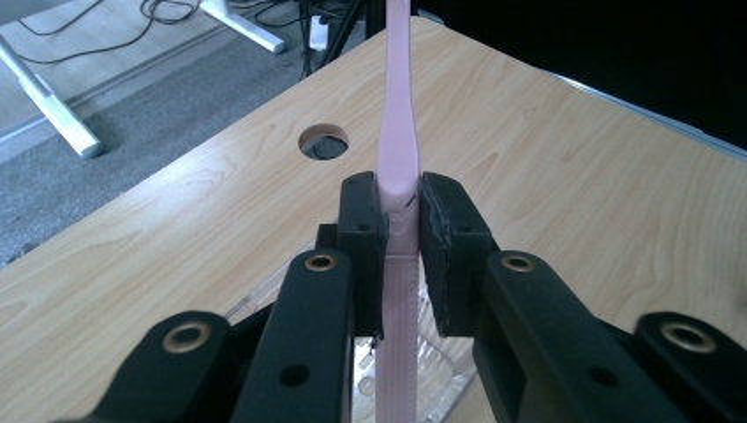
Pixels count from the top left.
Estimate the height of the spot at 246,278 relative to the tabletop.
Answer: ~0.0 cm
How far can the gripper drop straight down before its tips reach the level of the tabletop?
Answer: ~17.2 cm
